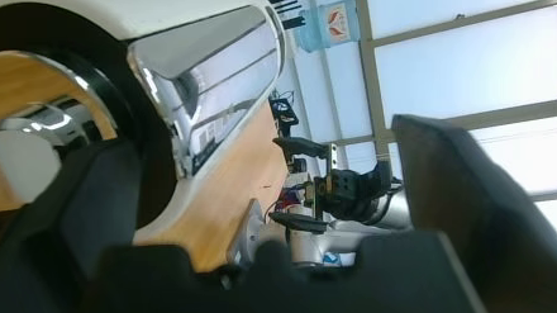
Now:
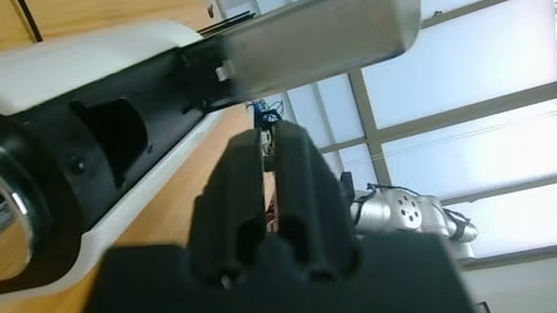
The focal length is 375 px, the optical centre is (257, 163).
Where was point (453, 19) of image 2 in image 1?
[475, 24]
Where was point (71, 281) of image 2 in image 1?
[149, 231]
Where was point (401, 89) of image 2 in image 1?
[415, 90]
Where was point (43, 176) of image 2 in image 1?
[146, 111]
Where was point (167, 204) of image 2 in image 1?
hidden
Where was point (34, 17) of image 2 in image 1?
out of view
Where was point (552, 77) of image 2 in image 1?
out of view
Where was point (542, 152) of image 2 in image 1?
[548, 167]
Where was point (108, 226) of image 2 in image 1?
[199, 174]
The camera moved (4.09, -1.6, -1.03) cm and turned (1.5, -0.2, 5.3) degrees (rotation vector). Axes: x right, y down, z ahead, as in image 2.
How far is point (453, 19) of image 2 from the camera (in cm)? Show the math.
Same point in image 1: (475, 24)
Lens distortion: small
Corrected for the turn = (475, 24) rotated by (-1.5, 0.2, -5.3) degrees = (461, 15)
Shift in x = 461 - 453 = 8 px, too small to triangulate
Depth by eye ≈ 227.3 cm
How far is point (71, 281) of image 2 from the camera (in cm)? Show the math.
Same point in image 1: (149, 231)
Lens distortion: small
Corrected for the turn = (149, 231) rotated by (-1.5, 0.2, -5.3) degrees = (157, 251)
Shift in x = 157 - 71 = 86 px
Pixels from centre = 157 - 257 = -100 px
Depth = (focal length · move right - pixels from centre · move ahead) / shift = (375 · 4.09 - (-100) · (-1.03)) / 86 = (1533.75 - 103) / 86 = 1430.75 / 86 = 16.6 cm
